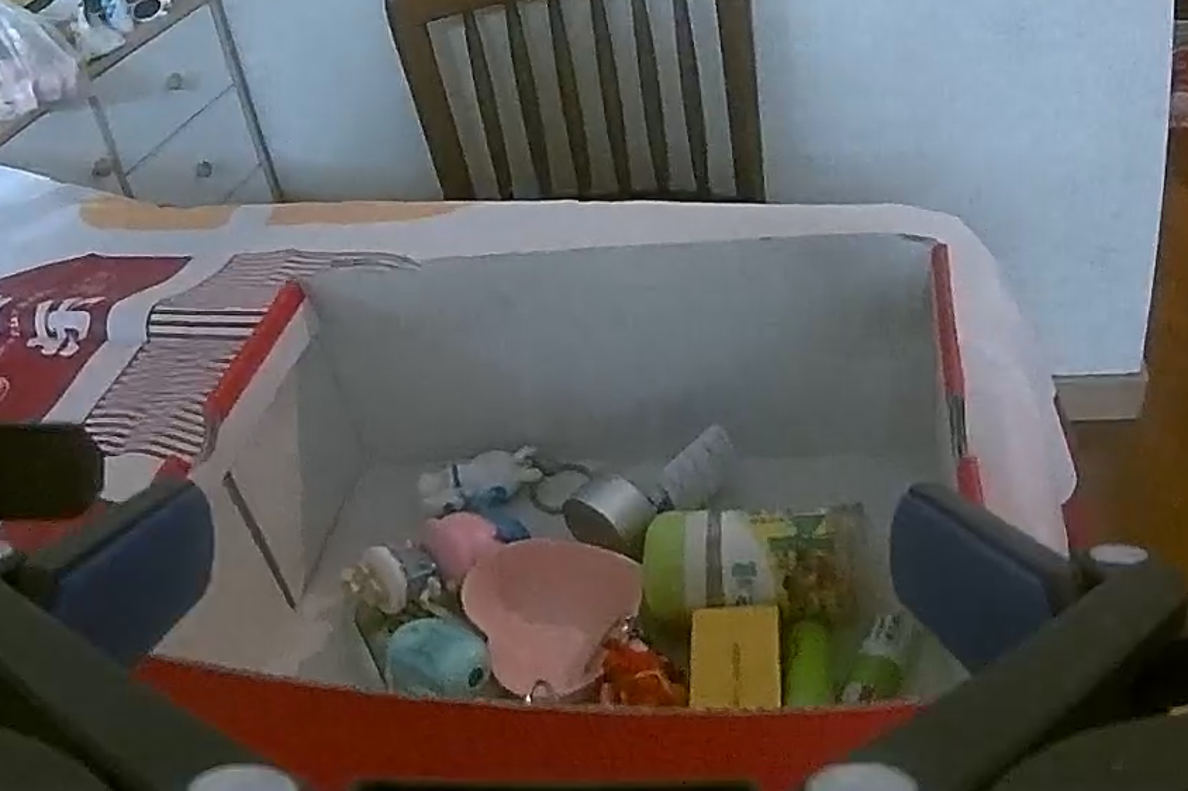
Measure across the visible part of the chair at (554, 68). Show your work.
True size ≈ 44.8 cm
Edges: (404, 75), (756, 59)
Size in the image = √((756 − 404)² + (75 − 59)²) = 352 px
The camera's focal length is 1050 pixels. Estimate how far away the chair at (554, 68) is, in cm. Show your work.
Distance = focal length × true size ÷ size in the image = 1050 × 44.8 ÷ 352 = 133.6 cm
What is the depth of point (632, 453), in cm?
47.3
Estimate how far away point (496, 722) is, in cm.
24.8
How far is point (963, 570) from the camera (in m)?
0.107
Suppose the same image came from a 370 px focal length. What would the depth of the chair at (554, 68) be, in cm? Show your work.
Distance = focal length × true size ÷ size in the image = 370 × 44.8 ÷ 352 = 47.1 cm
